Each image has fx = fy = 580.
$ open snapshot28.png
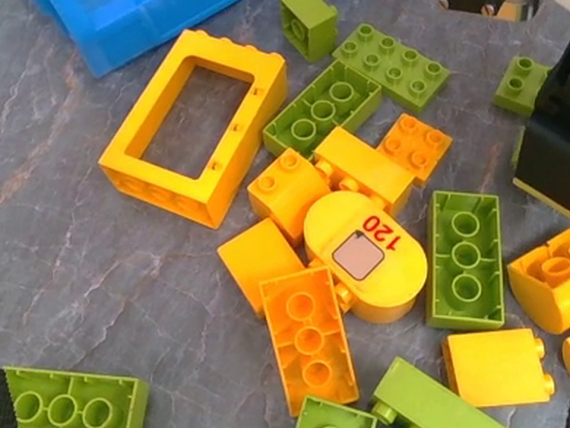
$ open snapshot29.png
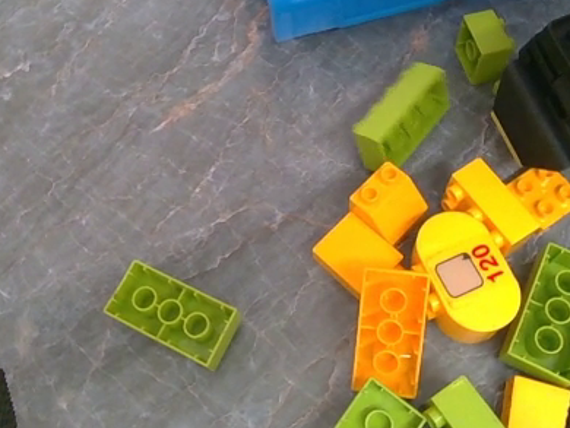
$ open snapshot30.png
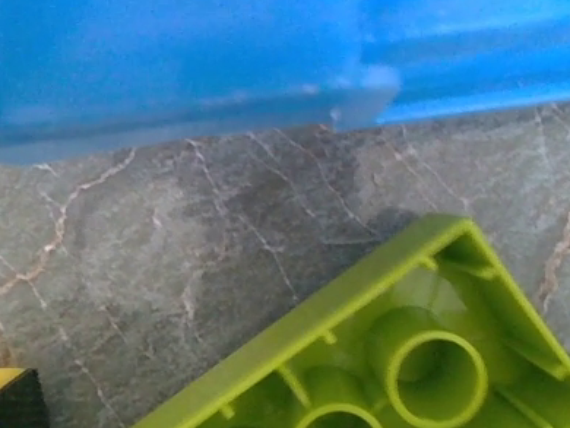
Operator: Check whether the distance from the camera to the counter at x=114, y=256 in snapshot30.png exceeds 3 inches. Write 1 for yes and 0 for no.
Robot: 1
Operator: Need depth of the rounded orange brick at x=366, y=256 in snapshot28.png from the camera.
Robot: 10.4 inches.
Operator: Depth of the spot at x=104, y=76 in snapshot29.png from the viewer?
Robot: 15.3 inches.
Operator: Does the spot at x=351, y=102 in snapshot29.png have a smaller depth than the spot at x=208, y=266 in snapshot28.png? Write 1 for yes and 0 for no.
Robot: 0
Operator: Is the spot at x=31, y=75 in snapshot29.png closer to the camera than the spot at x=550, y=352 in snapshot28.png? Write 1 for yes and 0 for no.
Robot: 0
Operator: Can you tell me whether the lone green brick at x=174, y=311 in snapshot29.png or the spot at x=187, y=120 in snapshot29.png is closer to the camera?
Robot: The lone green brick at x=174, y=311 in snapshot29.png.
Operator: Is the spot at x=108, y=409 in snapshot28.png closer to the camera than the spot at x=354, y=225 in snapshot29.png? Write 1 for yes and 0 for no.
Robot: 1
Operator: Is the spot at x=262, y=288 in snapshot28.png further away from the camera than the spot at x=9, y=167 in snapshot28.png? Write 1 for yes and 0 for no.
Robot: 0
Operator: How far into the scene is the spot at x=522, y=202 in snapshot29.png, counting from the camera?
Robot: 12.6 inches.
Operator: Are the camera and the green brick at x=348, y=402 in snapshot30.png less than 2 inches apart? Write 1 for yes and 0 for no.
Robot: 0
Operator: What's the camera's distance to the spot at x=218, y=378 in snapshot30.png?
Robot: 3.3 inches.
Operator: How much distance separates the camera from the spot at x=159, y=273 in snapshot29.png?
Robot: 12.1 inches.
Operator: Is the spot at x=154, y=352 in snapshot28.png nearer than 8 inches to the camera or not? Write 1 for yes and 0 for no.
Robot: 0
